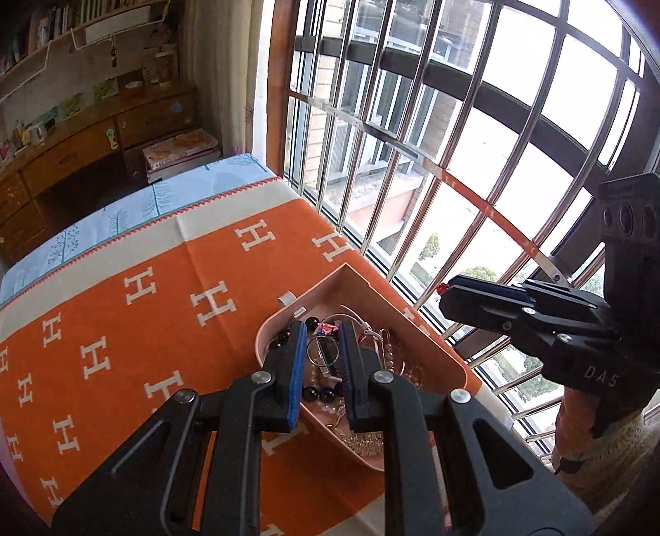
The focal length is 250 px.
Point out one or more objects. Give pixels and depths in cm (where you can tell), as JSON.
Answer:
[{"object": "barred window", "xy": [454, 124]}, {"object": "pink jewelry box", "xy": [429, 355], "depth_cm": 22.5}, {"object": "red stone", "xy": [328, 329]}]

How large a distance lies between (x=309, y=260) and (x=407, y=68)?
45.8 centimetres

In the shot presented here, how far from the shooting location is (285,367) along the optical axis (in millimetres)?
82

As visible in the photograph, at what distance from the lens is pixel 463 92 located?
0.339 metres

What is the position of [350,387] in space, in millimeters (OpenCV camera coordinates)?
(9, 42, 74)

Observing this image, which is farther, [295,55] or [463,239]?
[295,55]

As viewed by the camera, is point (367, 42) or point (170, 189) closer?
point (170, 189)

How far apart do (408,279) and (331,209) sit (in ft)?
1.213

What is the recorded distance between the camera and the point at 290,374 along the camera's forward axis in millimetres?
78

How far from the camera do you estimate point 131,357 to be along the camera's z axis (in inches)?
7.93

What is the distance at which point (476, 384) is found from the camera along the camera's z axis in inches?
9.15

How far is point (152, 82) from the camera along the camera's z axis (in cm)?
78.7

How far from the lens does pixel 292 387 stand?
0.072 metres

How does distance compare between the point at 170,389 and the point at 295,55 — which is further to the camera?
the point at 295,55

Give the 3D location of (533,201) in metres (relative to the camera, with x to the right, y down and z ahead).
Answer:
(0.360, -0.098, 0.314)

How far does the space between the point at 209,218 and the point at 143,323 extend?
7.20 inches

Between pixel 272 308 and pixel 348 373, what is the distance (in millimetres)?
203

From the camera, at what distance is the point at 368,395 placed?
70mm
